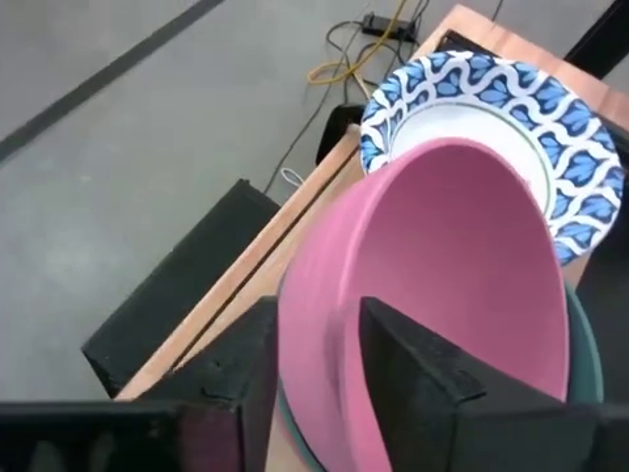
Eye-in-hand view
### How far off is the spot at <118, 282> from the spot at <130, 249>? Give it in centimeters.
Roughly 10.8 cm.

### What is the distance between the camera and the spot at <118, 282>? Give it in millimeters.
It's about 1218 mm away.

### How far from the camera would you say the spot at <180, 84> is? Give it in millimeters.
It's roughly 1557 mm from the lens.

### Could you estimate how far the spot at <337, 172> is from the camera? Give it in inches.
Depth: 19.9 in.

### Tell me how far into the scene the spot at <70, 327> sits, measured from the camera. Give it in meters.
Approximately 1.143 m.

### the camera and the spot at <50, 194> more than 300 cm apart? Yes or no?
No

